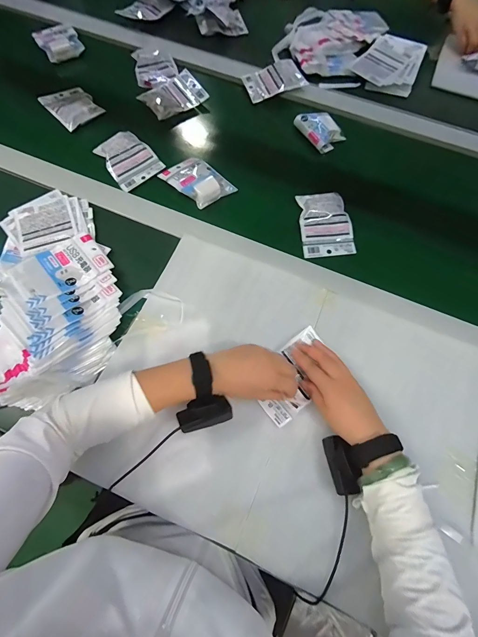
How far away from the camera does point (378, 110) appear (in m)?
0.693

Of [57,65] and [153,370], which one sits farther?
[57,65]

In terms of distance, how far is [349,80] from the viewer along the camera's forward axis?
726 millimetres

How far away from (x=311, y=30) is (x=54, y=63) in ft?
2.006

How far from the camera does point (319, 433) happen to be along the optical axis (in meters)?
0.441

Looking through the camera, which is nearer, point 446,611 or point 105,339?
point 446,611

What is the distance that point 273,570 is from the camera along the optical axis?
0.388m

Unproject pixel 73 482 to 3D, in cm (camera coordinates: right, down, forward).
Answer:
(-45.3, 45.1, 85.4)

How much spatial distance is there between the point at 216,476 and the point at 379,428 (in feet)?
0.744

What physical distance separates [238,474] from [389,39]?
1.007 metres

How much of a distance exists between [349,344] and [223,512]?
0.305 m

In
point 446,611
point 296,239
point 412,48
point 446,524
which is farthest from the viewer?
point 412,48

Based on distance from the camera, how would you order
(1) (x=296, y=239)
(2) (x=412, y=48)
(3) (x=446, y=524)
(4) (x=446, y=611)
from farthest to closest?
(2) (x=412, y=48), (1) (x=296, y=239), (3) (x=446, y=524), (4) (x=446, y=611)

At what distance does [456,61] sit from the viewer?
2.444 ft

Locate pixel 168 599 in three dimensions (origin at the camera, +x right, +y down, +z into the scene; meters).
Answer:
(-0.060, 0.240, 0.267)

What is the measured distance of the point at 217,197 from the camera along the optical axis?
60.3cm

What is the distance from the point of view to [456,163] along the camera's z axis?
66.3 centimetres

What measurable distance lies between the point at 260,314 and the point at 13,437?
35.7 cm

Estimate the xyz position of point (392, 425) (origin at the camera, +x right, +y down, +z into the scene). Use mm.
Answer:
(227, 159, 460)

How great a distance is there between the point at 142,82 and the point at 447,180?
72.0cm

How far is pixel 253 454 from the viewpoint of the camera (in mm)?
439

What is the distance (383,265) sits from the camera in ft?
2.578

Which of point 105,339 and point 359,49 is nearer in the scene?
point 105,339
